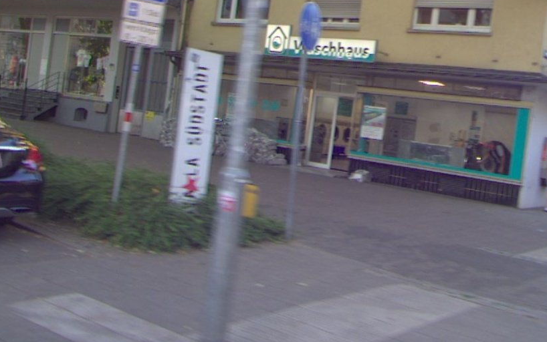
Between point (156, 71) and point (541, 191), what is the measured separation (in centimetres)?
1416

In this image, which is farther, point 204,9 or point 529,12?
point 204,9

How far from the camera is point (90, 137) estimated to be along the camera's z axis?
2275 centimetres

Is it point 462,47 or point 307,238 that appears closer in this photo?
point 307,238

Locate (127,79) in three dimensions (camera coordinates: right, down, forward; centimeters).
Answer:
(-522, -329, 2562)

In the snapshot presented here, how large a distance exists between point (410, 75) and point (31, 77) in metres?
18.3

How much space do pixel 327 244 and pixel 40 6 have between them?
74.8ft

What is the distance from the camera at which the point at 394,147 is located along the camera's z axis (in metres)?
22.0

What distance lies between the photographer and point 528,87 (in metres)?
15.0

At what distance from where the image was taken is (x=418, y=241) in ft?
31.4

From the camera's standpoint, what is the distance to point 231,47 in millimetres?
21855

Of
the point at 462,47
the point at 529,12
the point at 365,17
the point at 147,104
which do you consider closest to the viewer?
the point at 529,12

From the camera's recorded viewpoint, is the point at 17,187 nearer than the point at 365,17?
Yes

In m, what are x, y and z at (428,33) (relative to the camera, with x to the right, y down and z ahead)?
(4.11, -3.53, 17.05)

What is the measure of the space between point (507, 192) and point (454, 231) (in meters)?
5.18

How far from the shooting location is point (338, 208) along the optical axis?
12.5 m

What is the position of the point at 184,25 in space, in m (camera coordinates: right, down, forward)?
(-2.90, -4.72, 23.00)

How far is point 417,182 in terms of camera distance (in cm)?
1734

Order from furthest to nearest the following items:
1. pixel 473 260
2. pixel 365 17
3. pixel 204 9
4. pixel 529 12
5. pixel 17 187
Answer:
pixel 204 9, pixel 365 17, pixel 529 12, pixel 473 260, pixel 17 187

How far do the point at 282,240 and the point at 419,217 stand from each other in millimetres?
4758

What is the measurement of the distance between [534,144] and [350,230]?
757 cm

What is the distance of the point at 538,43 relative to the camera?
15.1 meters

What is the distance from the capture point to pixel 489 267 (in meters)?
8.20
